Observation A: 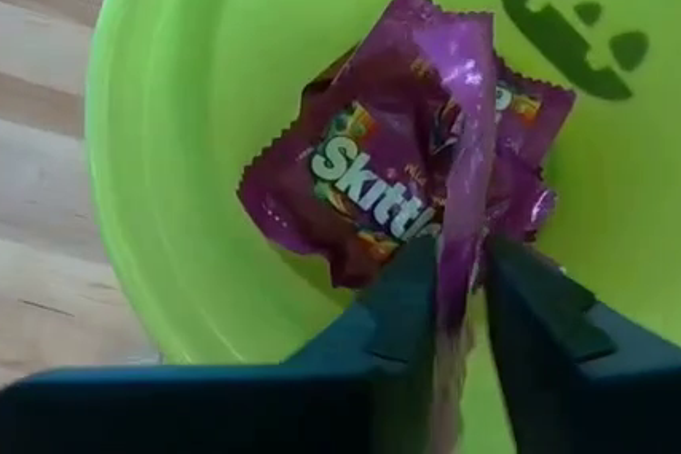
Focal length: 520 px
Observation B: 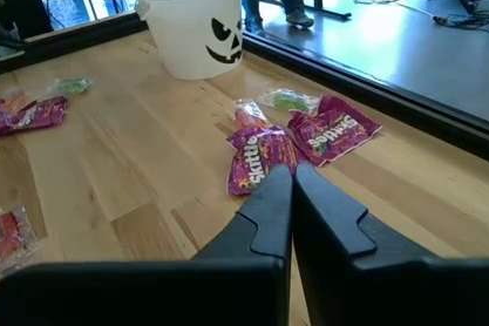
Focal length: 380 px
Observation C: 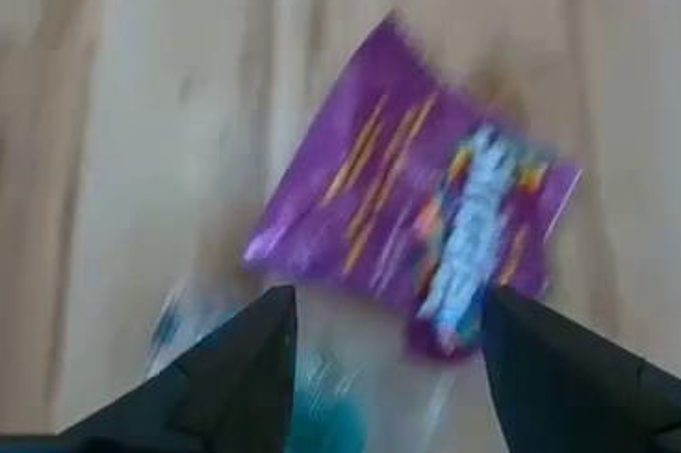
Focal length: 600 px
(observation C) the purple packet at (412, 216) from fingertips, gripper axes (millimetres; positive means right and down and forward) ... (8, -1, 49)
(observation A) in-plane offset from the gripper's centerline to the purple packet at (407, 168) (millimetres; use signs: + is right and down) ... (-12, -12)
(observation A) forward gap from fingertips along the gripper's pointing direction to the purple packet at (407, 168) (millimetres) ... 20
